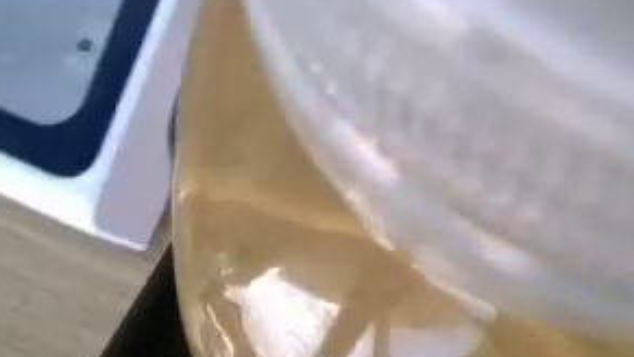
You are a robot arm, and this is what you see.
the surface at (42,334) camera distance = 26.3 centimetres
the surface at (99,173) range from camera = 21.0 centimetres
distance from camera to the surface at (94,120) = 21.1 centimetres
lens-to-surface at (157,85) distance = 21.6 centimetres
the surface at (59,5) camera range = 21.8 centimetres
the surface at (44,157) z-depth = 21.2 centimetres
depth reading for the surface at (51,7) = 21.8 centimetres
